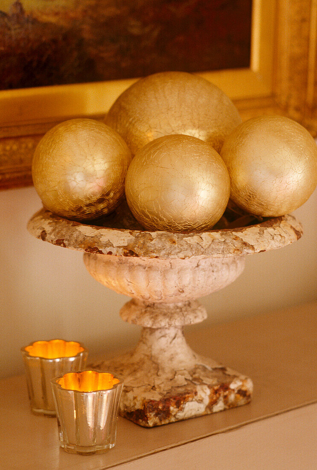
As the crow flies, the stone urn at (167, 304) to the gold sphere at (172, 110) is 18.9 centimeters.
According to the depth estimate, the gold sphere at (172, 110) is 82.8 centimeters from the camera.
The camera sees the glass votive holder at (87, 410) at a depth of 77.0 centimeters.
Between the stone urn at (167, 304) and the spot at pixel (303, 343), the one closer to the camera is the stone urn at (167, 304).
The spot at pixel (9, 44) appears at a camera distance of 92.5 centimeters.
